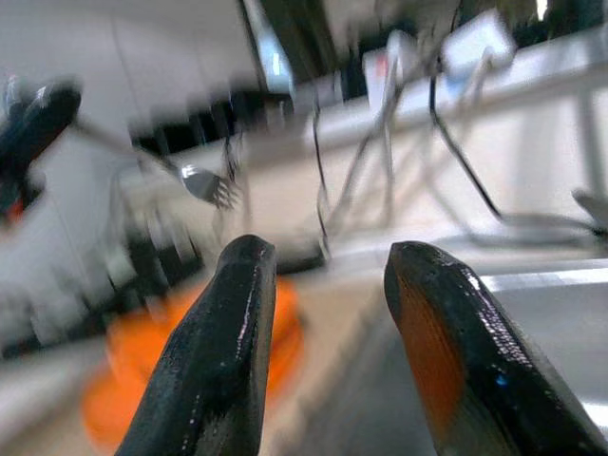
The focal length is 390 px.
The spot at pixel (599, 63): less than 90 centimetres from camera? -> yes
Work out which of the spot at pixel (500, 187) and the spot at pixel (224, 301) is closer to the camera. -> spot at pixel (224, 301)
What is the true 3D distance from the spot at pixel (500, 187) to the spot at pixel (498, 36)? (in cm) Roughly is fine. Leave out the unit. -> 18
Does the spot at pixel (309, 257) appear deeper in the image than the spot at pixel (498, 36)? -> yes
